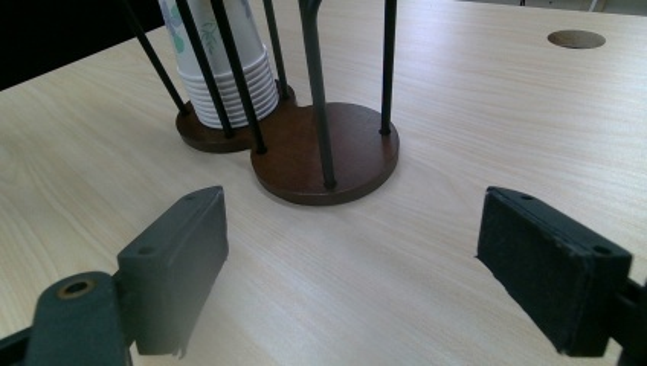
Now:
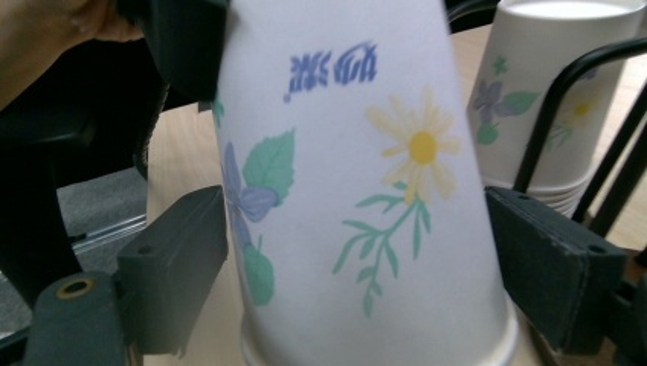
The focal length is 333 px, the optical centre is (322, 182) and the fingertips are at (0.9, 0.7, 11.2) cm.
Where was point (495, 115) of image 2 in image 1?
[174, 26]
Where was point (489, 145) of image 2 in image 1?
[182, 52]
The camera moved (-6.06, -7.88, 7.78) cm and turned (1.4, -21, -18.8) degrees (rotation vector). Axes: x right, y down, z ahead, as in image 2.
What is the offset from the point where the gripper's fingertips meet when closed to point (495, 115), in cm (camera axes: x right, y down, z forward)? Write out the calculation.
Same point in image 1: (174, 26)
Lens distortion: small
Without the rotation = (174, 26) rotated by (-1.4, 21, 18.8) degrees = (355, 27)
Disparity in x = 355 - 495 = -140 px
Pixels from centre = 355 - 322 = 33 px
Depth = (focal length × move right - pixels from centre × move ahead) / disparity = (333 × (-6.06) - 33 × 7.78) / (-140) = (-2017.98 - 256.74) / (-140) = -2274.72 / (-140) = 16.2 cm
Right of the camera = (x - centre x) × depth / focal length = (495 - 322) × 16.2 / 333 = 8.4 cm
Down from the camera = (y - centre y) × depth / focal length = (115 - 182) × 16.2 / 333 = -3.3 cm
From the fingertips = (right, down, depth) - fingertips = (8.4, -3.3, 16.2) - (0.9, 0.7, 11.2) = (7.5, -4.0, 5.0) cm
Between the fingers? no
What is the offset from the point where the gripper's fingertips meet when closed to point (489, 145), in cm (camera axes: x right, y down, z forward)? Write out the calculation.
Same point in image 1: (182, 52)
Lens distortion: small
Without the rotation = (182, 52) rotated by (-1.4, 21, 18.8) degrees = (354, 52)
Disparity in x = 354 - 489 = -135 px
Pixels from centre = 354 - 322 = 32 px
Depth = (focal length × move right - pixels from centre × move ahead) / disparity = (333 × (-6.06) - 32 × 7.78) / (-135) = (-2017.98 - 248.96) / (-135) = -2266.94 / (-135) = 16.8 cm
Right of the camera = (x - centre x) × depth / focal length = (489 - 322) × 16.8 / 333 = 8.4 cm
Down from the camera = (y - centre y) × depth / focal length = (145 - 182) × 16.8 / 333 = -1.9 cm
From the fingertips = (right, down, depth) - fingertips = (8.4, -1.9, 16.8) - (0.9, 0.7, 11.2) = (7.5, -2.6, 5.6) cm
Between the fingers? no
